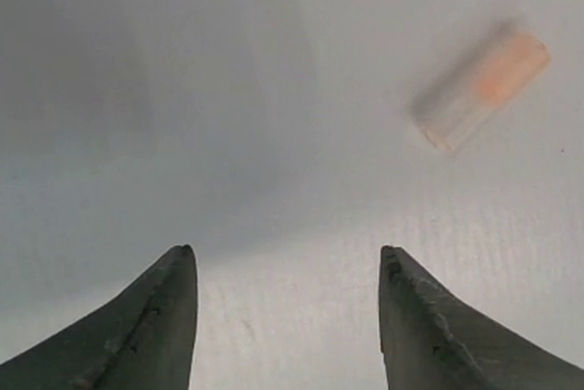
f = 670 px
**Question:** If this photo were cut into a left photo and a right photo, which one, right or left, would the short pale orange pen cap at pixel column 502, row 64 mostly be missing from?
**Answer:** Left

**Question:** Would the short pale orange pen cap at pixel column 502, row 64 mostly fit inside a crop of the image's left half?
**Answer:** No

